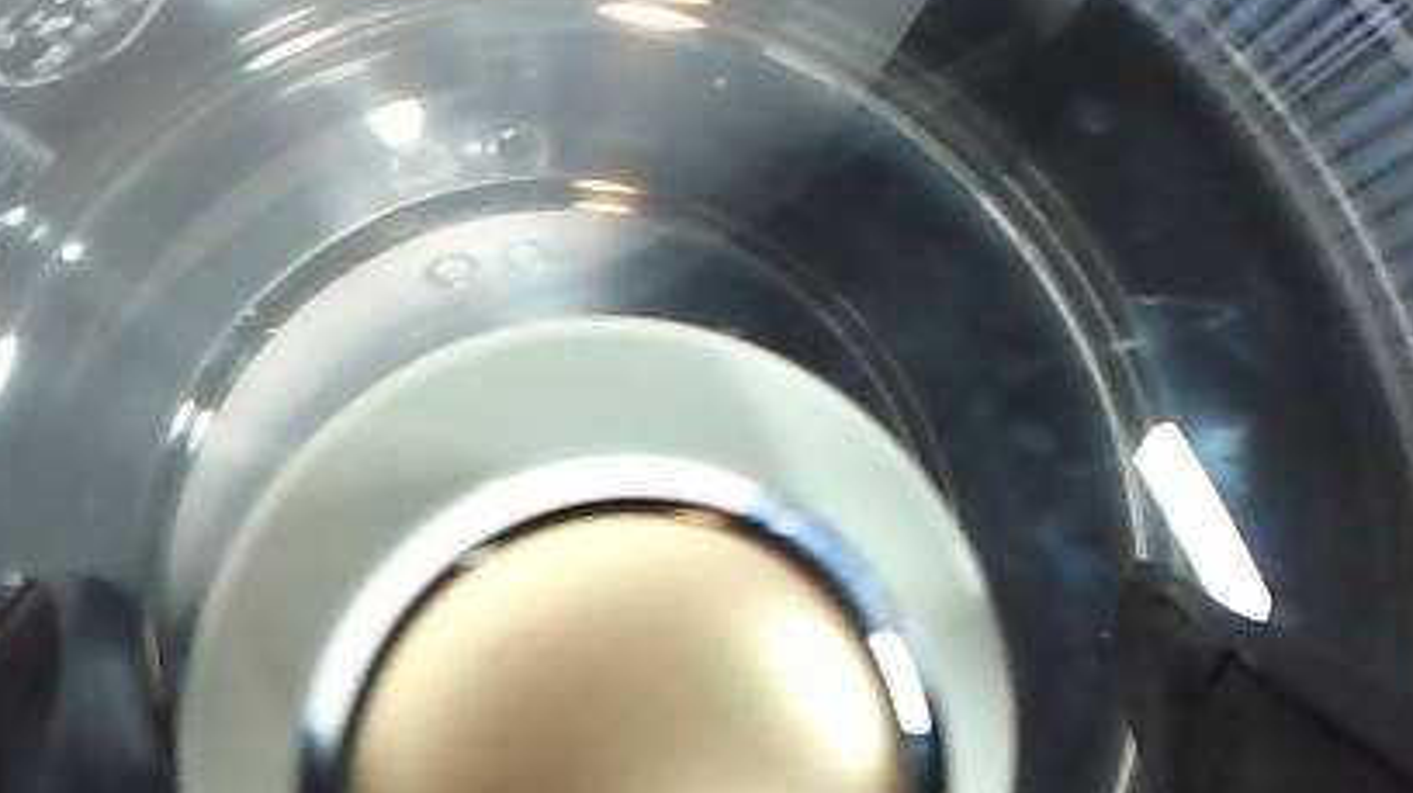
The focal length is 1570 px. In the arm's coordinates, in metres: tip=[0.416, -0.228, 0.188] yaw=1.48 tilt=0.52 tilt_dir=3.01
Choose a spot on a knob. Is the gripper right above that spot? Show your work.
Knob: at (618, 760)
Where the gripper would land: (589, 624)
Gap right in the image ≈ 0.002 m
Gap up in the image ≈ -0.008 m
Image right, in the arm's axes = (cos(yaw), sin(yaw)) = (cos(1.48), sin(1.48)) = (0.091, 0.996)
Image up, in the arm's axes = (-sin(yaw), cos(yaw)) = (-0.996, 0.091)
Move = gap right × image right + gap up × image up = 0.002 × (0.091, 0.996) + (-0.008) × (-0.996, 0.091) = (0.008, 0.001) m
New position = tip + move = (0.416, -0.228) + (0.008, 0.001) = (0.424, -0.227) m
Distance to move = √(0.008² + 0.001²) = 0.008 m
Lined up (within 0.02 m)? 0.008 < 0.02, so yes
